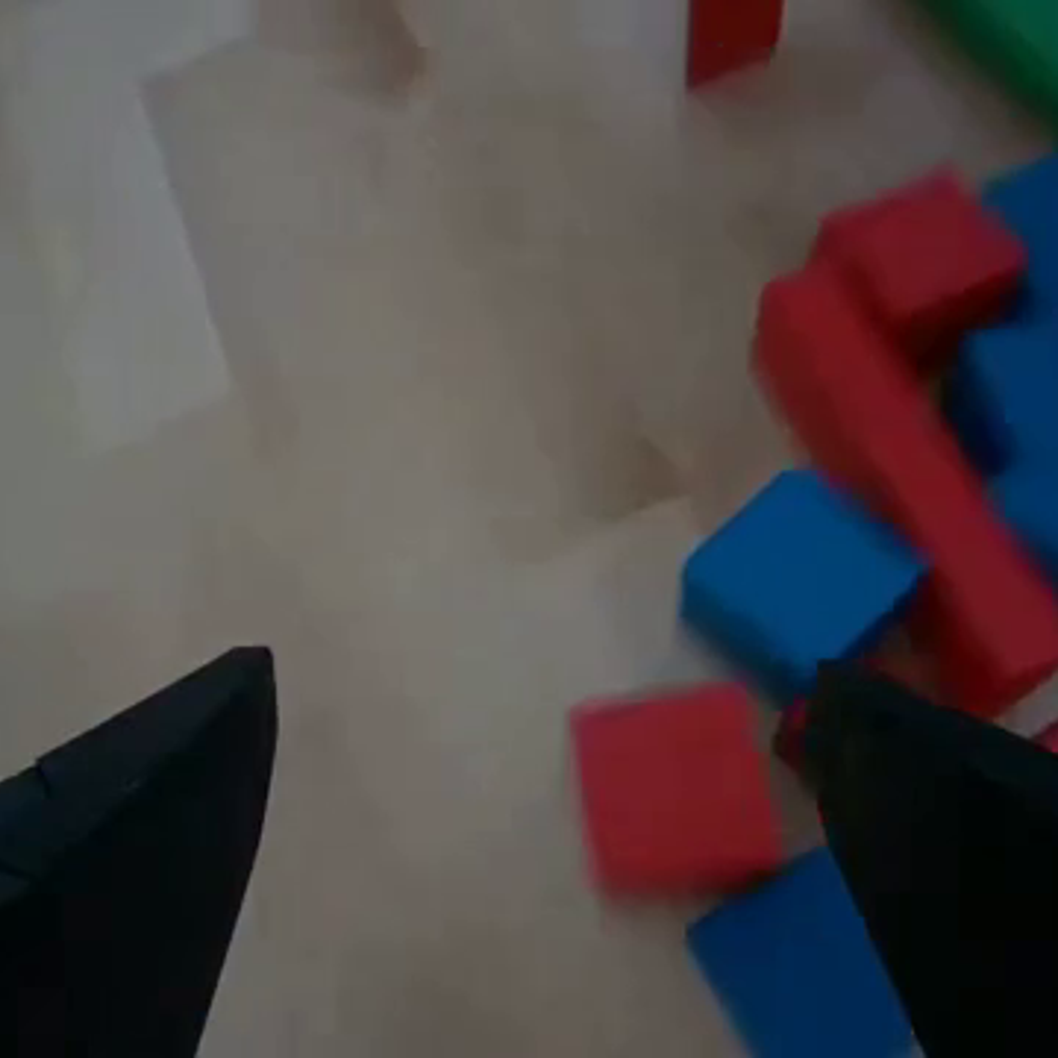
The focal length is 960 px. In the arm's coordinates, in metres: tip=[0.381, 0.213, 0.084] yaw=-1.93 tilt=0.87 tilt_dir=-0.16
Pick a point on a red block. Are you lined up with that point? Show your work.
Red block: pixel (680, 780)
Going straight down, the gripper lands at: (589, 798)
Gap right in the image ≈ 0.015 m
Gap up in the image ≈ 0.002 m
Image right, in the arm's axes = (cos(yaw), sin(yaw)) = (cos(-1.93), sin(-1.93)) = (-0.352, -0.936)
Image up, in the arm's axes = (-sin(yaw), cos(yaw)) = (0.936, -0.352)
Move = gap right × image right + gap up × image up = 0.015 × (-0.352, -0.936) + 0.002 × (0.936, -0.352) = (-0.003, -0.015) m
Goal = tip + move = (0.381, 0.213) + (-0.003, -0.015) = (0.378, 0.198) m
Distance to move = √((-0.003)² + (-0.015)²) = 0.015 m
Lined up (within 0.02 m)? 0.015 < 0.02, so yes
